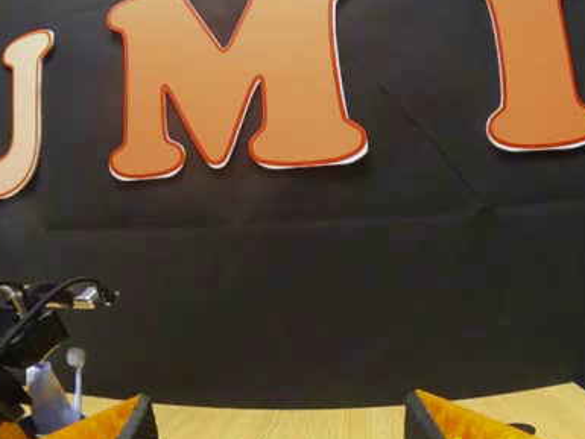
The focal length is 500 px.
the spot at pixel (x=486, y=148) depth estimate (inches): 21
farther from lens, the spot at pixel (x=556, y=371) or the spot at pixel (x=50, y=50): spot at pixel (x=50, y=50)
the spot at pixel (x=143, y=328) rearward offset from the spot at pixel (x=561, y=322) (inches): 5
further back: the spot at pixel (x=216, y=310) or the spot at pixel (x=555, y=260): spot at pixel (x=216, y=310)
